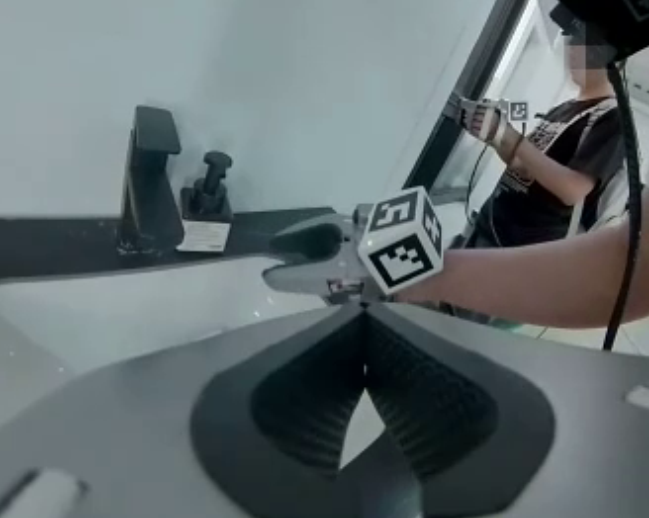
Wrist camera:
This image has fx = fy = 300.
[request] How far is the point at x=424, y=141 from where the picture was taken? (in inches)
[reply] 29.4
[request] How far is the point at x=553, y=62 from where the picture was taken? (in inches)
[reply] 57.4
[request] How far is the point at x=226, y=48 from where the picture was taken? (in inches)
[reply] 12.4
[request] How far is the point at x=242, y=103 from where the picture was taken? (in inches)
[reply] 15.3
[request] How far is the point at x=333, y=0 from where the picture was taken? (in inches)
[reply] 13.1
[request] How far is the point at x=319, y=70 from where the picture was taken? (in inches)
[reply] 16.3
